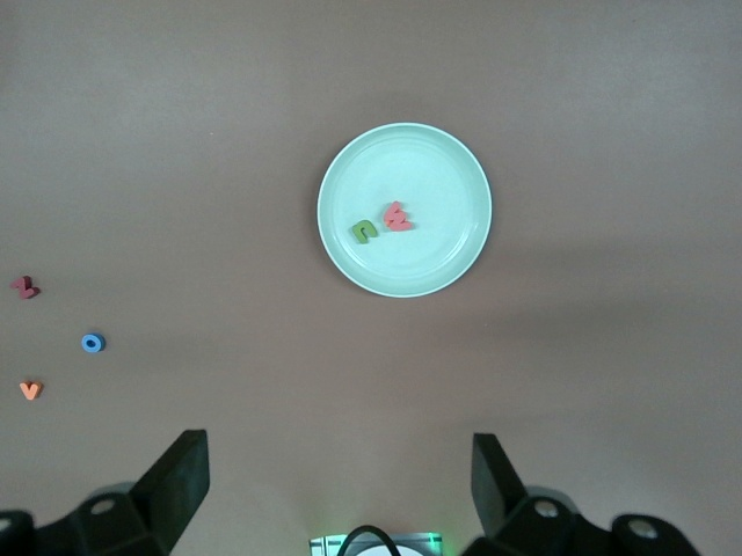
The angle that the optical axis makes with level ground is 75 deg.
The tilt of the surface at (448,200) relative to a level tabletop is 3 deg.
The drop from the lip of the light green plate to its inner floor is 0.8 in.
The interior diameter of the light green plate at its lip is 7.4 in.
